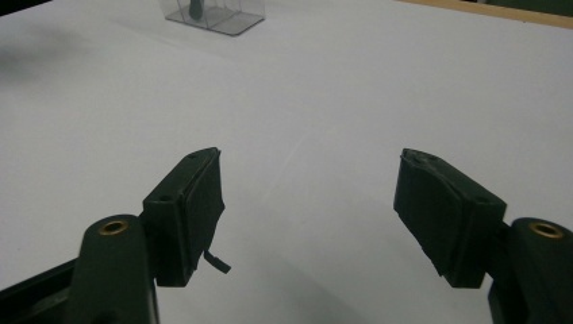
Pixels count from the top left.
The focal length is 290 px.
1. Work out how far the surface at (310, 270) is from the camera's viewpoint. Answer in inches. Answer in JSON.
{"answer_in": 5.7}
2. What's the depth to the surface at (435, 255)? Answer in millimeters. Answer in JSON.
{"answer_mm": 82}
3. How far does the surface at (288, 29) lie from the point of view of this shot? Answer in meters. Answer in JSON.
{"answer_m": 0.330}
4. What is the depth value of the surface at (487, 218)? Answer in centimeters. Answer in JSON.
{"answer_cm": 6.8}
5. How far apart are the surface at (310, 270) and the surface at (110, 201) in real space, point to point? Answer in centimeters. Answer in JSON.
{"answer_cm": 13.0}
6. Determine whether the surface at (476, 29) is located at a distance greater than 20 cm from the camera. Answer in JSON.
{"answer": true}
